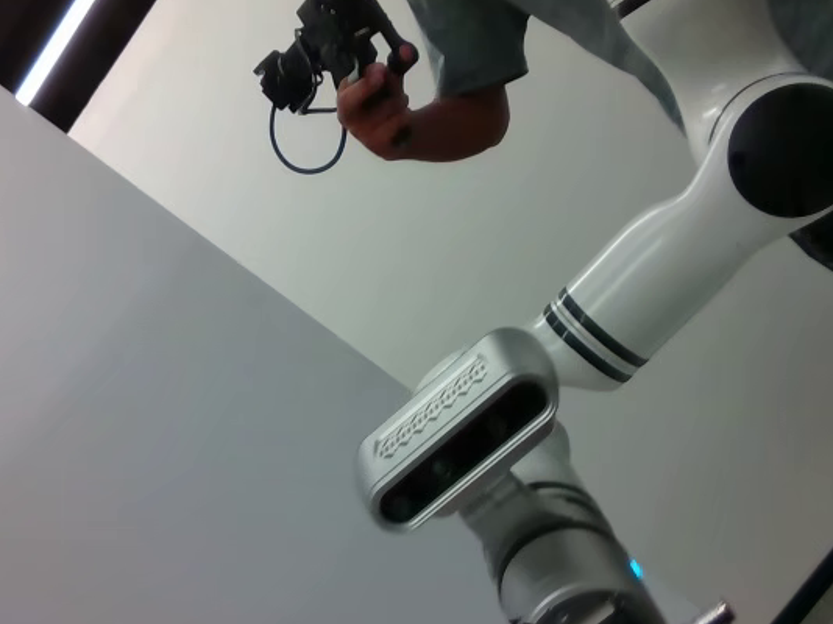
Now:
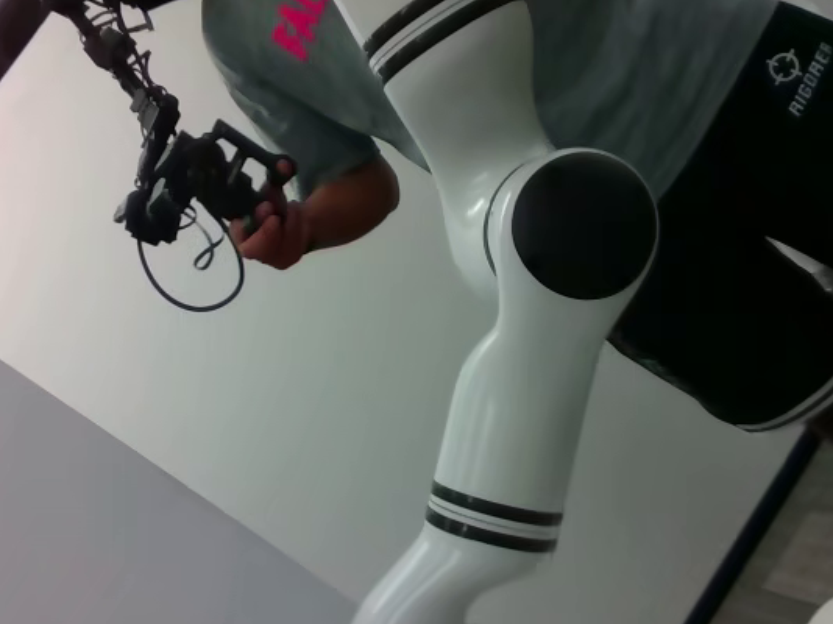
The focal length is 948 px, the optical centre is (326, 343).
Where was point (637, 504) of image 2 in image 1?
[812, 401]
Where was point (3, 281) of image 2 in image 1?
[186, 161]
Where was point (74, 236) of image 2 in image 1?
[251, 118]
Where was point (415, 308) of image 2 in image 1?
[589, 193]
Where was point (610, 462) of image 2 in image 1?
[787, 357]
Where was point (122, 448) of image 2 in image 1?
[325, 332]
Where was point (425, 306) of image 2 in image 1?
[599, 192]
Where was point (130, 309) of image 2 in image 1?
[303, 191]
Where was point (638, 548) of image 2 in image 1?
[810, 445]
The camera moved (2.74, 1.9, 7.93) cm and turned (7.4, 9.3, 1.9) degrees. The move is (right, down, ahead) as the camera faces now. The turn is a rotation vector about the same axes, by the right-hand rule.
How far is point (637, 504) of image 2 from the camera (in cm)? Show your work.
Match in image 1: (812, 401)
Lens distortion: small
With the camera's turn undone = (812, 401) rotated by (-7.4, -9.3, -1.9) degrees = (640, 505)
Parallax in x = 640 - 637 = 3 px, too small to triangulate
Estimated depth ≈ 280.8 cm
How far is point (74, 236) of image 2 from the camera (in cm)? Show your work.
Match in image 1: (251, 118)
Lens distortion: small
With the camera's turn undone = (251, 118) rotated by (-7.4, -9.3, -1.9) degrees = (90, 245)
Parallax in x = 90 - 74 = 16 px
Pixels from centre = 90 - 326 = -236 px
Depth = (focal length × move right - pixels from centre × move ahead) / parallax = (948 × 2.74 - (-236) × 7.93) / 16 = (2597.52 - (-1871.48)) / 16 = 4469 / 16 = 279.3 cm
